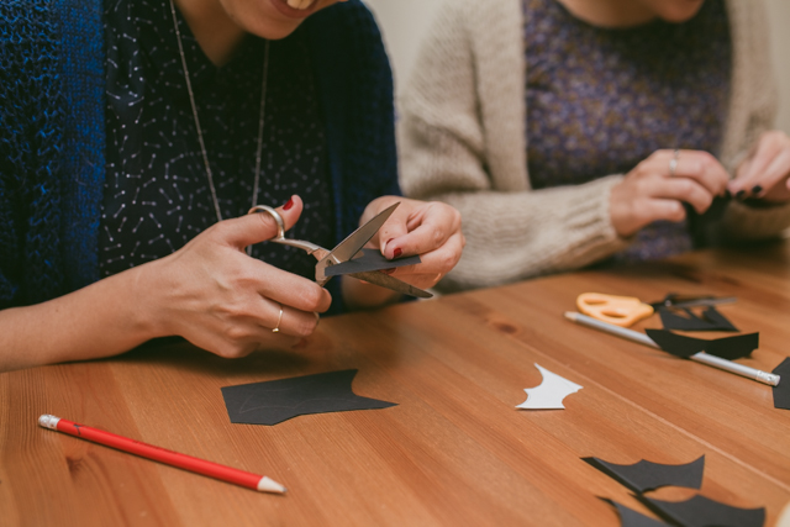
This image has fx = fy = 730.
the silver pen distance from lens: 59.1 centimetres.
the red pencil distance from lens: 44.4 centimetres.
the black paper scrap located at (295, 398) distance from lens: 52.1 centimetres.
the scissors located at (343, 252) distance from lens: 52.9 centimetres.
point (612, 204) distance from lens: 82.1 centimetres.
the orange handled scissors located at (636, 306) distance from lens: 68.8 centimetres.
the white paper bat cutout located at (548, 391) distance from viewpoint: 53.7 centimetres.
